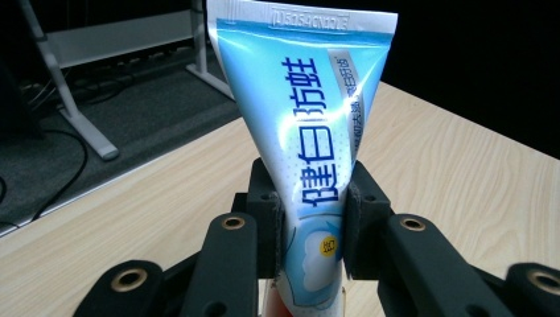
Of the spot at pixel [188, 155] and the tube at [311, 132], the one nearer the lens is the tube at [311, 132].
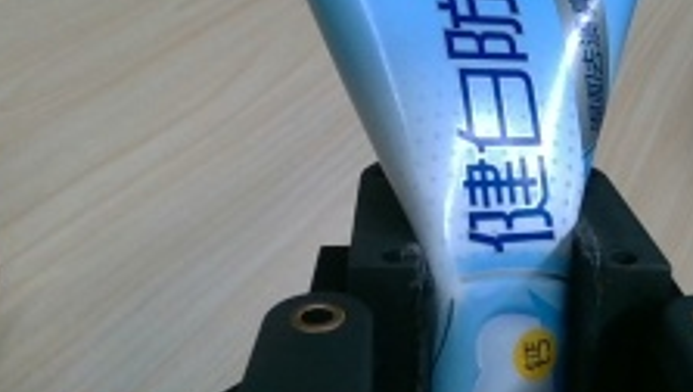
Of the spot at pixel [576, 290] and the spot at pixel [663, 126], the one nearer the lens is the spot at pixel [576, 290].
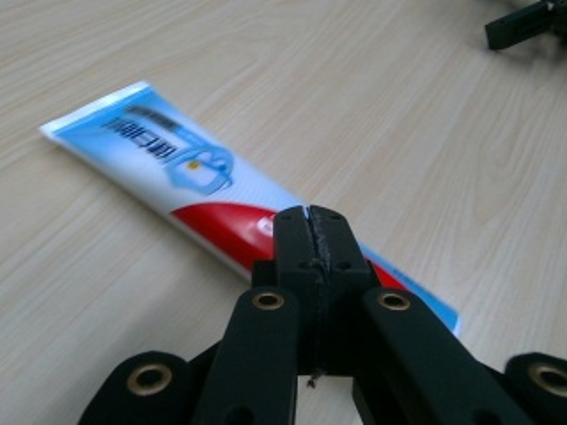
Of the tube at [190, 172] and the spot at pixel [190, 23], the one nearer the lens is the tube at [190, 172].
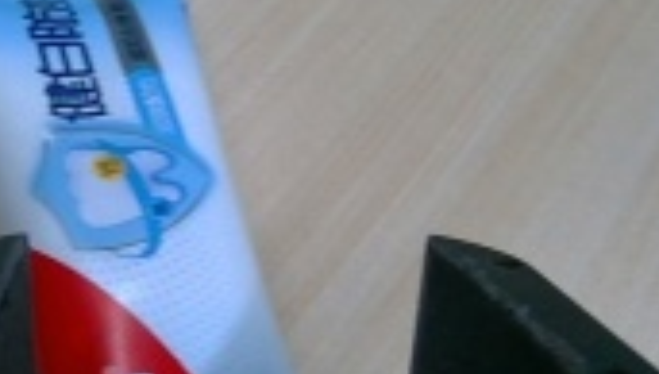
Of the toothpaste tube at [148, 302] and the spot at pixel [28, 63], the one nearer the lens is the toothpaste tube at [148, 302].
